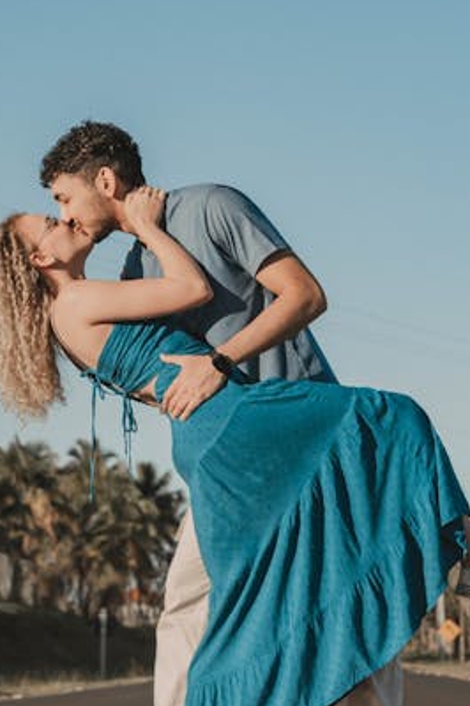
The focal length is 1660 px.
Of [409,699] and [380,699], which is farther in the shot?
[409,699]

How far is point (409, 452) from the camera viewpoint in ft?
16.8

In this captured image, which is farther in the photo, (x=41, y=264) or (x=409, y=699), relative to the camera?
(x=409, y=699)

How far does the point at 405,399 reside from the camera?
5259mm

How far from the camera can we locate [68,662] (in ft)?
224

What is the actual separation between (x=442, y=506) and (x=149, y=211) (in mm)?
1345

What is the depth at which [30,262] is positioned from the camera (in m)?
5.45

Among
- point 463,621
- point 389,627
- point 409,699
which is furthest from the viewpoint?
point 463,621

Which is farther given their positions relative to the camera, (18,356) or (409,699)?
(409,699)

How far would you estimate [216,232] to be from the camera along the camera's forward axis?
5.35 meters

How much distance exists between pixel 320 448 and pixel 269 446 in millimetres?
159

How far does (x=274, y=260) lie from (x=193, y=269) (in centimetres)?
26

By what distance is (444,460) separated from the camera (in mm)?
5134

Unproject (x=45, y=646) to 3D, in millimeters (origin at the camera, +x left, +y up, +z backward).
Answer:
(7885, -12173, -68977)

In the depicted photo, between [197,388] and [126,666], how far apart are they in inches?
2785

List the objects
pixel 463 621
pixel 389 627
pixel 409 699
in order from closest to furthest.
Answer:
pixel 389 627
pixel 409 699
pixel 463 621

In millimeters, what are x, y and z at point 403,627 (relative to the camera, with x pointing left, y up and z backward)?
(-494, -802, -4877)

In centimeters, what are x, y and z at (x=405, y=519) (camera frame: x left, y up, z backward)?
(-52, -50, -504)

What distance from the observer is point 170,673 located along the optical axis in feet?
17.8

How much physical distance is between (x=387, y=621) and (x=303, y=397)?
76 cm

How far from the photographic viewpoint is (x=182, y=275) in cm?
523

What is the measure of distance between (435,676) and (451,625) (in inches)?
332

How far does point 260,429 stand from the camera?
16.9 feet
